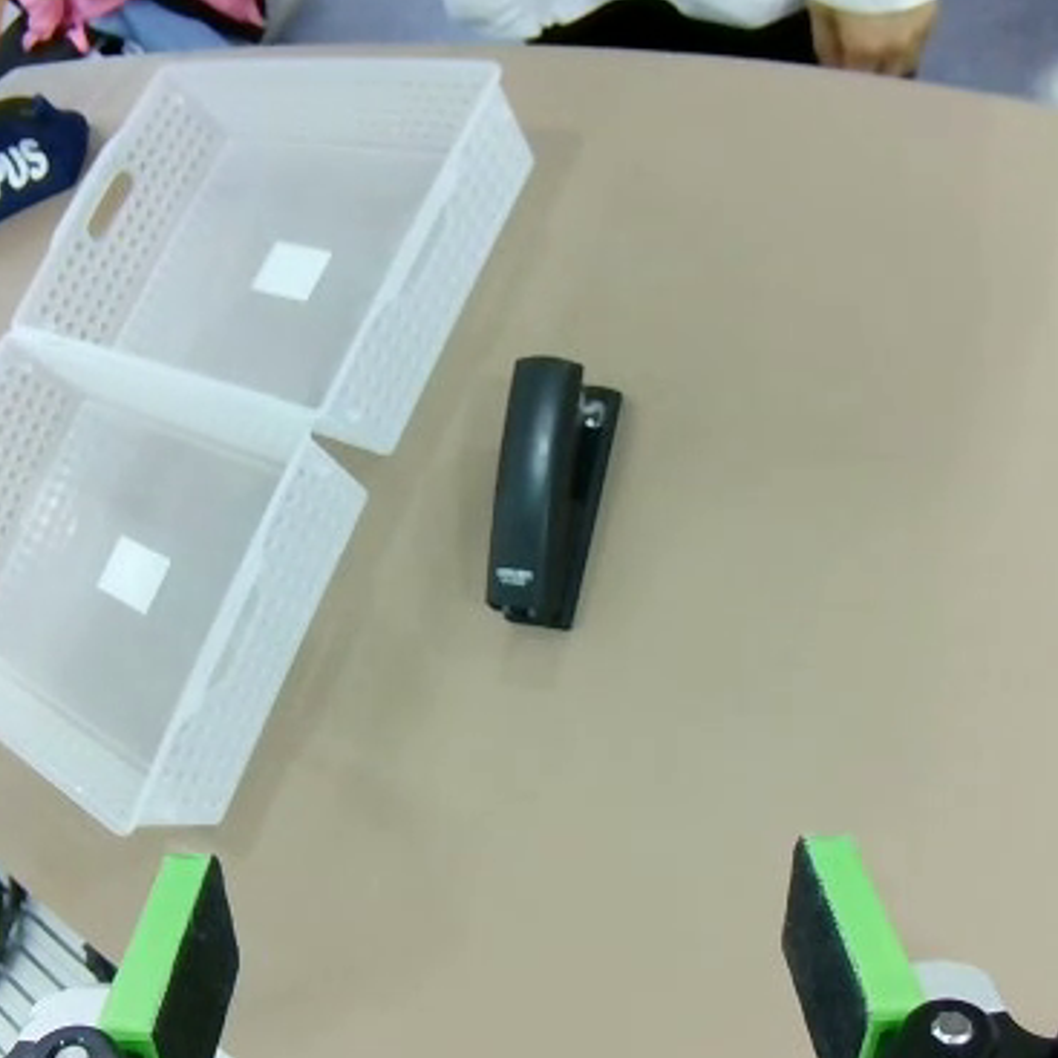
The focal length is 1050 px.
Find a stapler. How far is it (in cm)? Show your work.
Pixel: (549, 485)
Edge pixels: (520, 624), (572, 361)
Span in the image = √((572 - 520)² + (624 - 361)²) = 268 px
Physical span ≈ 11.7 cm
Distance = focal length · physical span / span in the image = 1050 · 11.7 / 268 = 45.8 cm
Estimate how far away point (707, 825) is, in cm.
42.1
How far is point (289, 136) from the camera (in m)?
0.655
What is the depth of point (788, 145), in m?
0.499
